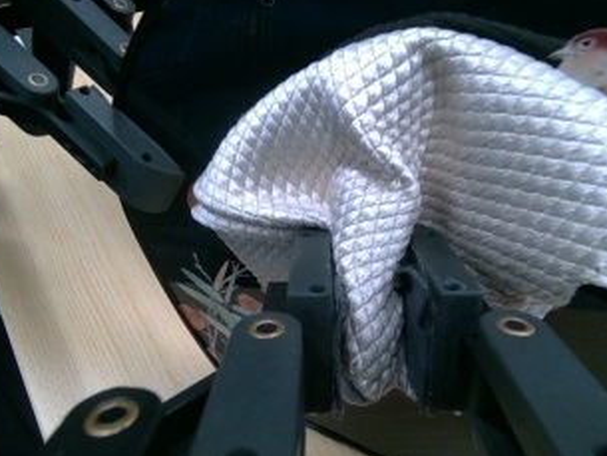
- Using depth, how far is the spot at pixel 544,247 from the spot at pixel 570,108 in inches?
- 1.0 inches
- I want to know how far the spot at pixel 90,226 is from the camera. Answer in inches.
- 10.8 inches
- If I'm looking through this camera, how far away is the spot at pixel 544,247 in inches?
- 3.2 inches
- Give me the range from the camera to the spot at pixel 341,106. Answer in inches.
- 3.2 inches
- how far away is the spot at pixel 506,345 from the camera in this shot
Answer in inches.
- 2.4 inches
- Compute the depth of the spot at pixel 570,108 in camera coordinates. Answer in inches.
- 2.9 inches
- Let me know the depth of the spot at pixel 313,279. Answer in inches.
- 3.1 inches
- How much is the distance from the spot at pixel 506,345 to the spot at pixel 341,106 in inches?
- 2.0 inches
